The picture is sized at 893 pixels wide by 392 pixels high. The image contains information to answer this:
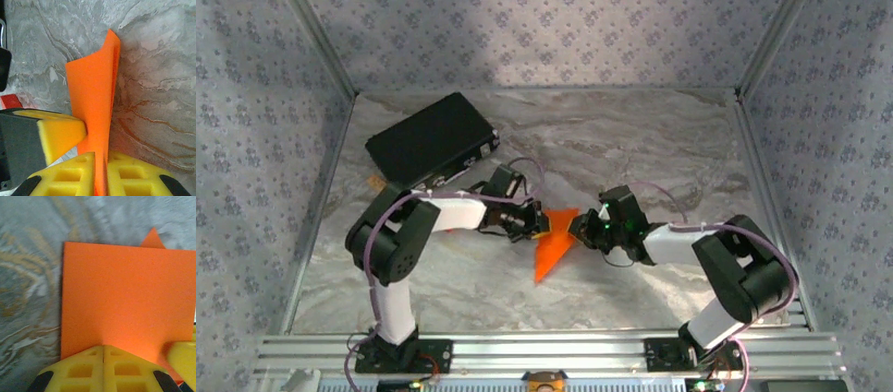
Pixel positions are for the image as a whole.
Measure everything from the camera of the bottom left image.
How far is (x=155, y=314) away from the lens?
3.90 inches

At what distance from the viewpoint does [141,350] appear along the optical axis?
0.333ft

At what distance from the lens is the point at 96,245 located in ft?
0.225

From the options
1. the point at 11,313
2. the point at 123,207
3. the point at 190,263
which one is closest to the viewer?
the point at 11,313

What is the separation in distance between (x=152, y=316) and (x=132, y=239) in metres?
0.048

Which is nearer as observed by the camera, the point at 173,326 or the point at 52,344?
the point at 52,344

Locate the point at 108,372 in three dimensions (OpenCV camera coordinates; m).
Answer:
(0.004, 0.031, 0.062)

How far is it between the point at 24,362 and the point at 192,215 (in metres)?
0.166

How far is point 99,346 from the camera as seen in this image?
8.6 cm

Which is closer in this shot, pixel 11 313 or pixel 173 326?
pixel 11 313

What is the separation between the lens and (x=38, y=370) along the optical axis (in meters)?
0.072

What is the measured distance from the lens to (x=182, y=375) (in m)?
0.100

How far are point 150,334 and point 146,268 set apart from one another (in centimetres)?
4.2

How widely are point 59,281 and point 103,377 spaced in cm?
4.1

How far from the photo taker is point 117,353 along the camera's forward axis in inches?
3.15

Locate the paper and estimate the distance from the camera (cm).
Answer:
(130, 298), 8.9 cm

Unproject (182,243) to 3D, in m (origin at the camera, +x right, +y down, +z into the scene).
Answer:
(0.076, -0.046, 0.142)

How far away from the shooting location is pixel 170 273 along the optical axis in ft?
0.316
